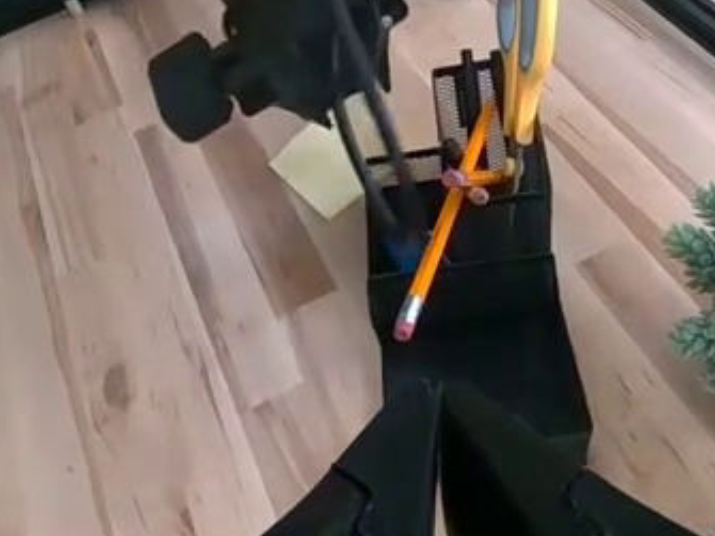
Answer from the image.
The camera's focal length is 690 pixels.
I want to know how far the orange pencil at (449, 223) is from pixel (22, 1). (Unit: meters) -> 0.554
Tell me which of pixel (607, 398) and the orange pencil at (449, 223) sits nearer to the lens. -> orange pencil at (449, 223)
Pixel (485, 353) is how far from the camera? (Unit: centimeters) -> 39.2
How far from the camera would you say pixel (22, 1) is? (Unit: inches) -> 26.4
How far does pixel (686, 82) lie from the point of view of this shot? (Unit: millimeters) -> 481
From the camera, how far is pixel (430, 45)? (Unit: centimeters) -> 55.2
